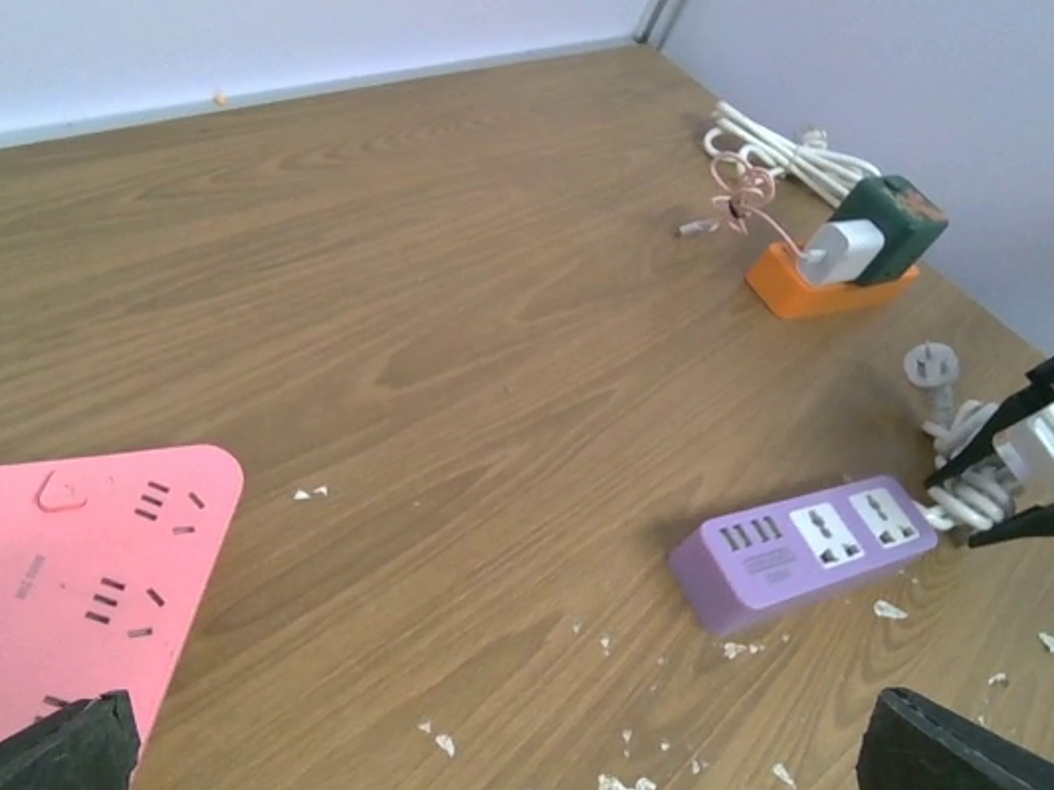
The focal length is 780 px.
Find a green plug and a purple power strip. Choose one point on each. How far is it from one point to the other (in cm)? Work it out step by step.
Green plug: at (908, 218), depth ≈ 52.7 cm
Purple power strip: at (757, 561), depth ≈ 37.2 cm
Offset in the image plane ≈ 26.7 cm
Depth offset = 52.7 - 37.2 = 15.5 cm
Distance = √(offset in the image plane² + depth offset²) = √(26.7² + 15.5²) = 30.9 cm
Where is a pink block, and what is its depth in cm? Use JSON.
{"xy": [26, 587], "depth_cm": 24.6}
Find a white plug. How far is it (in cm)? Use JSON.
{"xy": [844, 248], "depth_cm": 52.0}
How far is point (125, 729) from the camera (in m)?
0.095
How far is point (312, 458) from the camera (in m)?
0.359
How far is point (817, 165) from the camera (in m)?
0.697
